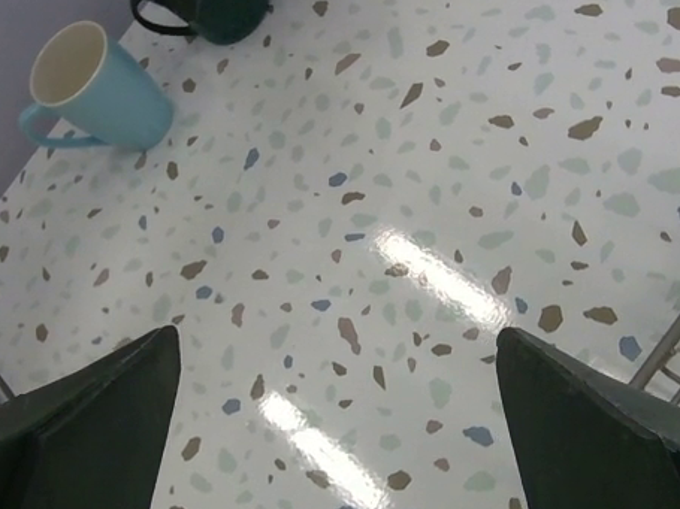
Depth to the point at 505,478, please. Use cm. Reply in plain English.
About 35.7 centimetres.

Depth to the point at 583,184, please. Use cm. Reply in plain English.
About 40.0 centimetres.

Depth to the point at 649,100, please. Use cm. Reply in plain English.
About 40.1 centimetres.

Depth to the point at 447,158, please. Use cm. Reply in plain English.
About 44.5 centimetres.

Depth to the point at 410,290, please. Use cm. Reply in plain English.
About 42.2 centimetres.

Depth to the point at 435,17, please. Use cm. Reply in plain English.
About 49.2 centimetres.

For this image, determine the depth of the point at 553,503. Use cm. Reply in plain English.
Looks like 10.7 centimetres.

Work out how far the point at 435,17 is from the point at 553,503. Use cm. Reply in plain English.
Around 45.7 centimetres, point to point.

